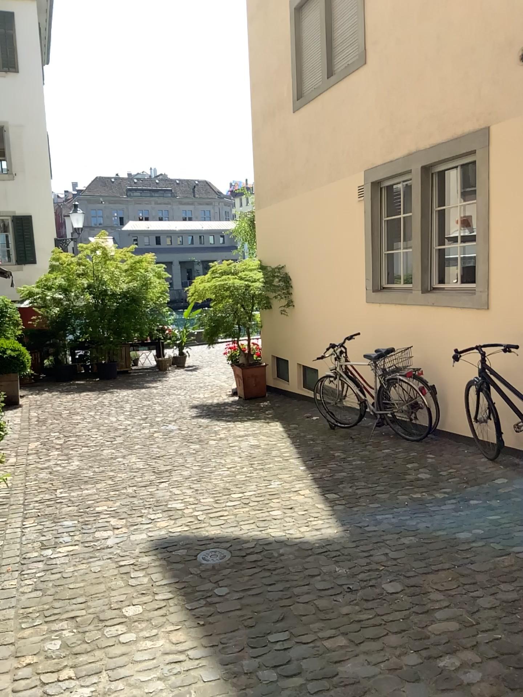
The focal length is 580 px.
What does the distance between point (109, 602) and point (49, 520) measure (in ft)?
4.36

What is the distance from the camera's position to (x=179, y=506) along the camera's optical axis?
13.1 feet

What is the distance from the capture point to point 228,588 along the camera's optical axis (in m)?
2.81

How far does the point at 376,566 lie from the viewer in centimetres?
300

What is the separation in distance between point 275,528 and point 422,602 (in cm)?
114

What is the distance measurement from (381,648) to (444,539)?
1202mm

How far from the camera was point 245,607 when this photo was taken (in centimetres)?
263

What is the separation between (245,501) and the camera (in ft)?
13.4

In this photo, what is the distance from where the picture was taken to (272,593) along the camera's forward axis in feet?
9.00

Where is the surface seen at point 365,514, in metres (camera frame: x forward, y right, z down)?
(3.78, 0.67, 1.09)

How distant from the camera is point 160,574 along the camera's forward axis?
2992mm

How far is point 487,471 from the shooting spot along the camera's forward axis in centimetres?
464

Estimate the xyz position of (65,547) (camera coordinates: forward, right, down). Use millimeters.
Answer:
(3418, -1158, 1180)

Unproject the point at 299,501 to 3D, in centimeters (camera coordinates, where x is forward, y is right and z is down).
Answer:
(407, 26, 108)

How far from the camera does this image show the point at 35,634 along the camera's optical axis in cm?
249
